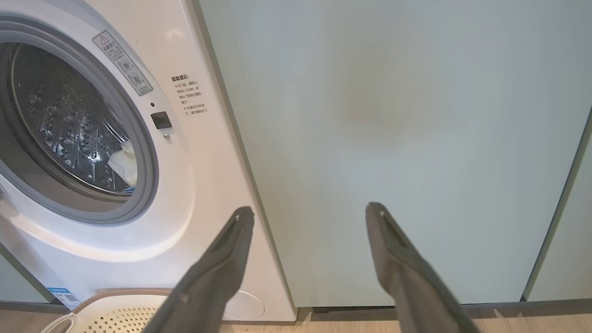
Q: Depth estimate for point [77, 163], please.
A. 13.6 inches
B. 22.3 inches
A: B. 22.3 inches
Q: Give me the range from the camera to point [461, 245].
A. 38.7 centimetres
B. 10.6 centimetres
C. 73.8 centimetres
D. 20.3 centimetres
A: A. 38.7 centimetres
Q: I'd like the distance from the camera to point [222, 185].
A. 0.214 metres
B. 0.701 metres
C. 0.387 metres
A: C. 0.387 metres
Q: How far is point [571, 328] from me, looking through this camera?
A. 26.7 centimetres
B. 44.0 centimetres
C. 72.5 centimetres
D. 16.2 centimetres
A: B. 44.0 centimetres
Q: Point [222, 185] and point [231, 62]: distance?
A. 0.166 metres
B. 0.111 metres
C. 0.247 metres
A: A. 0.166 metres
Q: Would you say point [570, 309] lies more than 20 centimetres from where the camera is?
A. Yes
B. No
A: A. Yes
